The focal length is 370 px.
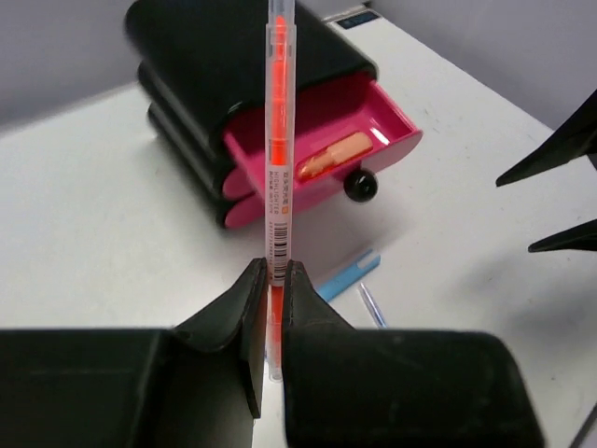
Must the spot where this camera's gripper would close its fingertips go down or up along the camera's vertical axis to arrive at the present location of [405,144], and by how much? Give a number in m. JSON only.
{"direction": "up", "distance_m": 0.097}

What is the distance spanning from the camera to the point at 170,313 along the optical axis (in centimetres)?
38.3

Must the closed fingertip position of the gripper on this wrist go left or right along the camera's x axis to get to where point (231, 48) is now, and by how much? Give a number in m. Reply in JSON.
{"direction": "left", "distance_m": 0.050}

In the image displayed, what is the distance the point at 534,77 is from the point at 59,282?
2.633 feet

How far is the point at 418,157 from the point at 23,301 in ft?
1.746

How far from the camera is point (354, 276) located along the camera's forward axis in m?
0.423

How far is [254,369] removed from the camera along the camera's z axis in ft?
0.293

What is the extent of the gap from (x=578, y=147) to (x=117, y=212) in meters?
0.468

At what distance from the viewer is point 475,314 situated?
424 millimetres

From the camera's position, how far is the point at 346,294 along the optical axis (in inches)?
16.48

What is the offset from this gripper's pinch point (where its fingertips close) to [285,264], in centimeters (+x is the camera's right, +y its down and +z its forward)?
(0.3, -0.3, -1.4)

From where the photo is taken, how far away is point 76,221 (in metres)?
0.427

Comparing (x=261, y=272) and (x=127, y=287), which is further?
(x=127, y=287)

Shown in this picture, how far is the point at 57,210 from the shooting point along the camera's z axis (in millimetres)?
431

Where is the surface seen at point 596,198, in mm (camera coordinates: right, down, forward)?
(464, -44, 551)

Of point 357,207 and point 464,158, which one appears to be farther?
point 464,158

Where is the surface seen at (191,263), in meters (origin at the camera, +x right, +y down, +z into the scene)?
(-0.113, 0.041, 0.416)

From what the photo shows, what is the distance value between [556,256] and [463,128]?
0.245m

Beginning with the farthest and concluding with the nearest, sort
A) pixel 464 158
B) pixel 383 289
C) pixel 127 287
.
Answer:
1. pixel 464 158
2. pixel 383 289
3. pixel 127 287

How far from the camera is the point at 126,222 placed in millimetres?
434

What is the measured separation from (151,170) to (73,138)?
12.2 cm

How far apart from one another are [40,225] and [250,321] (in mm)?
436

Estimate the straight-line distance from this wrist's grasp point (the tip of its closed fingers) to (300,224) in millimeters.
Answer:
314

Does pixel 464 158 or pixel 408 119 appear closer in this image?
pixel 408 119

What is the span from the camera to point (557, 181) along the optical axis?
561 millimetres

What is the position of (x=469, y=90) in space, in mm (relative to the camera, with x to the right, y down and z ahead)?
(325, -251, 663)

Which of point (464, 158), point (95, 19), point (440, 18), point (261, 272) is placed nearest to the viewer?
point (261, 272)
